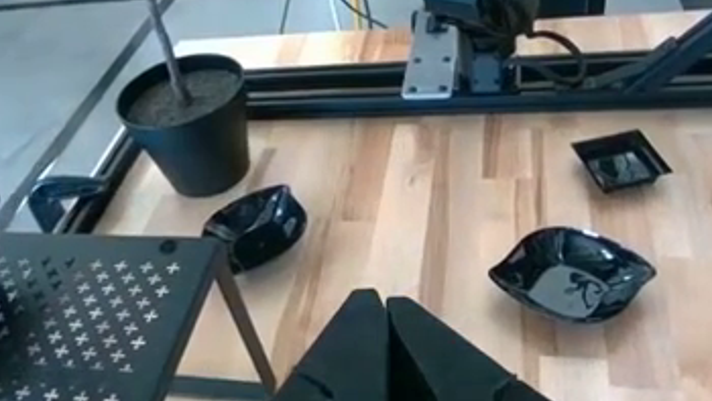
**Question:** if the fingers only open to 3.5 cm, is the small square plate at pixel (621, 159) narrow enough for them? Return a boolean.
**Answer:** False

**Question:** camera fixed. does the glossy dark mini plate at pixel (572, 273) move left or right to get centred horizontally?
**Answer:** left

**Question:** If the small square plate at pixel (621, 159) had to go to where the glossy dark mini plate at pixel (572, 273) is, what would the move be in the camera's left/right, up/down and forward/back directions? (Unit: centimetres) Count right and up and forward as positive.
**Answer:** (-7, -9, -9)

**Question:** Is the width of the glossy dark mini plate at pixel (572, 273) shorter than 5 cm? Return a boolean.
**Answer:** False

